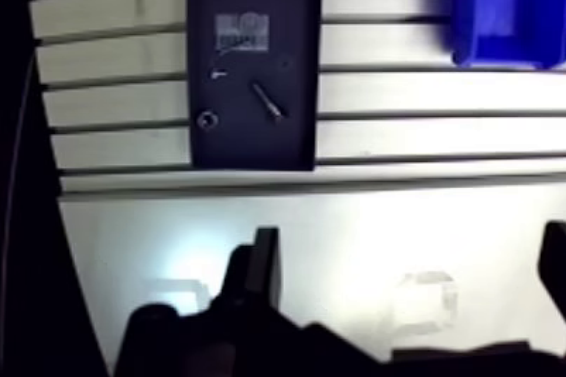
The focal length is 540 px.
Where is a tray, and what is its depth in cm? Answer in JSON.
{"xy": [292, 144], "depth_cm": 55.6}
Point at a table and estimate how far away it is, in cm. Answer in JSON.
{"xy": [500, 130], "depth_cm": 56.6}
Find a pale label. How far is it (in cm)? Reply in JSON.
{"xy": [240, 36], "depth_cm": 51.1}
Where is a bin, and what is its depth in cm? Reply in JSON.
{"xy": [515, 50], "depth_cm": 50.7}
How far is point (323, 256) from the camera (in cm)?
60.5
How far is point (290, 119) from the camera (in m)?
0.546
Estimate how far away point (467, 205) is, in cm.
58.7
